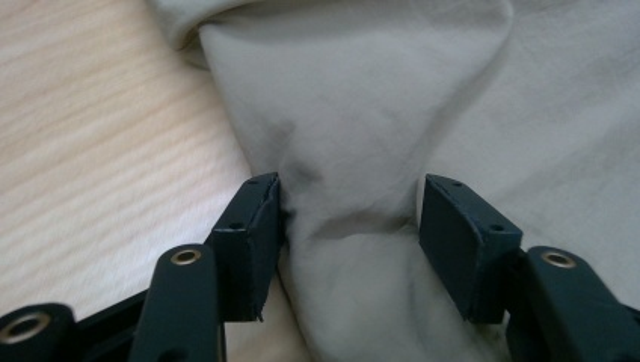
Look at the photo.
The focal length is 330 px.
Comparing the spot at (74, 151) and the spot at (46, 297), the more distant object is the spot at (74, 151).
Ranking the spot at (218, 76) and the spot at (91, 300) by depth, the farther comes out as the spot at (218, 76).
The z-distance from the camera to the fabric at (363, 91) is 12.5 centimetres.
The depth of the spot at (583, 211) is 10.0 centimetres.
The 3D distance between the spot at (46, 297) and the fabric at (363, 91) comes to 12.6 centimetres.
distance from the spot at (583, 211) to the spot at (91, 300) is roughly 15.4 centimetres
